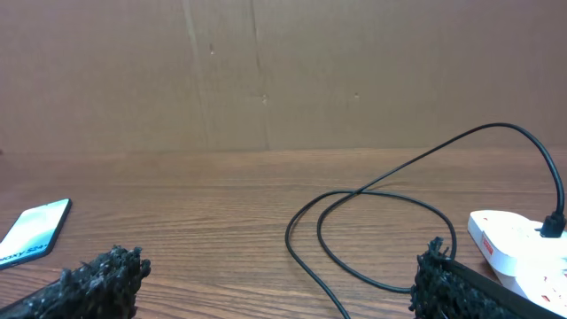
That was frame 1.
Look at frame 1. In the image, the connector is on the right.
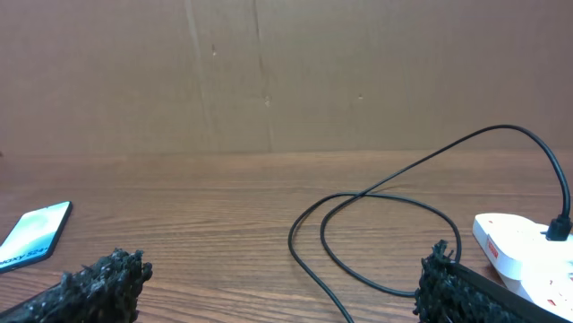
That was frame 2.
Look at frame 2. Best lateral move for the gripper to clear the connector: left.
